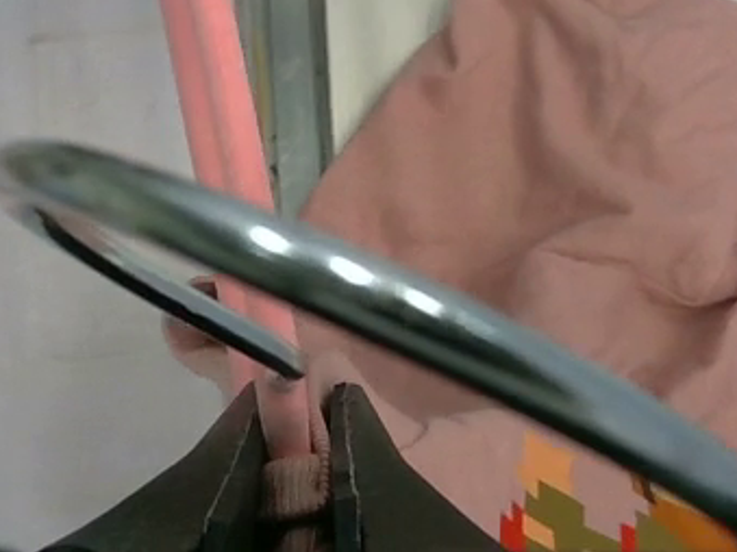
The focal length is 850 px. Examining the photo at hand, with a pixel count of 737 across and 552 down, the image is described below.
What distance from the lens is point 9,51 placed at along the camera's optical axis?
40.9cm

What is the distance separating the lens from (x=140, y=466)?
0.380m

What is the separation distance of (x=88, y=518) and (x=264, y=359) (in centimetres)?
29.9

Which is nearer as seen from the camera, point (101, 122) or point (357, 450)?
point (357, 450)

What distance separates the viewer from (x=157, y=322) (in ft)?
1.271

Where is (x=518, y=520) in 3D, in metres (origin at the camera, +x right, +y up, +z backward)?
(0.060, -0.098, -0.340)

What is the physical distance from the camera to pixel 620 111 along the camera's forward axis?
1.302ft

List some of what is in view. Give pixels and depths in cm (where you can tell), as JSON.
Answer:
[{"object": "t-shirt", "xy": [670, 140], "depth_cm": 39.4}, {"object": "metal hook", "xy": [366, 281]}, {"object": "pink hanger bar", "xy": [192, 9]}]

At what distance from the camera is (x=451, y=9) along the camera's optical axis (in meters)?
0.404

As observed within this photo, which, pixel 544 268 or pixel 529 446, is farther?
pixel 544 268

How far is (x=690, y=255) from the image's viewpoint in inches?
15.21

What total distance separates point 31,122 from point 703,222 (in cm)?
31.6

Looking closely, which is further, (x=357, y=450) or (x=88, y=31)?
(x=88, y=31)

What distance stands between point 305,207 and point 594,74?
0.484 ft

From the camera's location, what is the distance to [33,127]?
0.404m

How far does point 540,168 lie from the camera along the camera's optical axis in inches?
15.50

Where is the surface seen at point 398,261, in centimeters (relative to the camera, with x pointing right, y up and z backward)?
(1.3, 0.6, -38.5)
